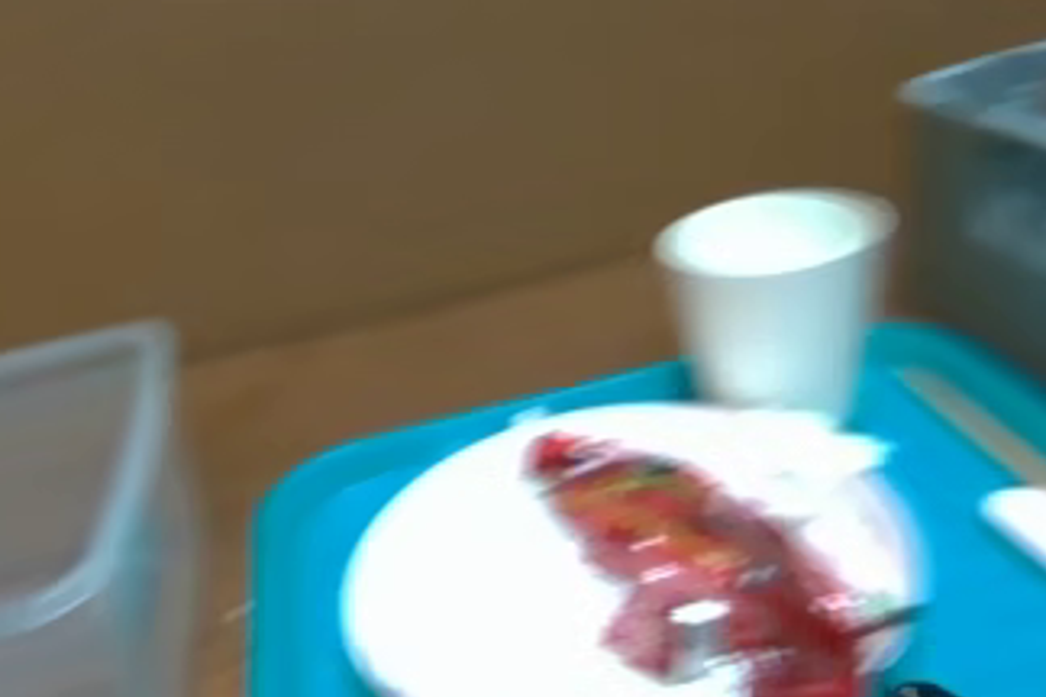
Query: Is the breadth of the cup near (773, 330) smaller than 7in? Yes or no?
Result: Yes
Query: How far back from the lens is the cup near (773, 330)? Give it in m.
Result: 0.388
